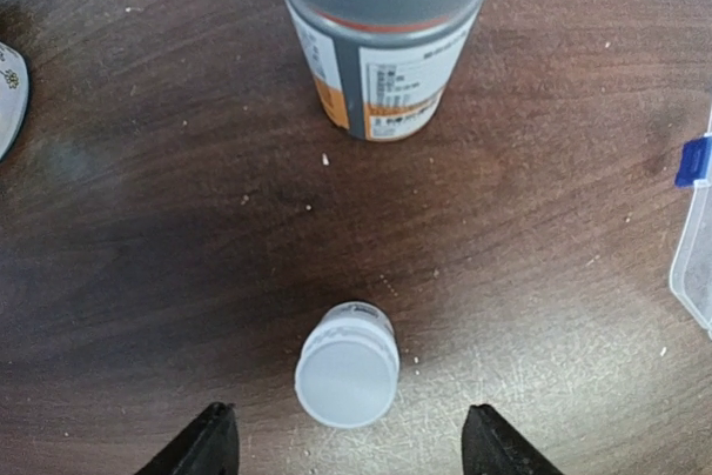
In the wrist camera view, aligning the jaws with the lid at [682, 283] takes a move of 14.4 centimeters right and 1.0 centimeters up.
The lid at [682, 283] lies ahead of the gripper tips, along the gripper axis, by 4.3 centimeters.
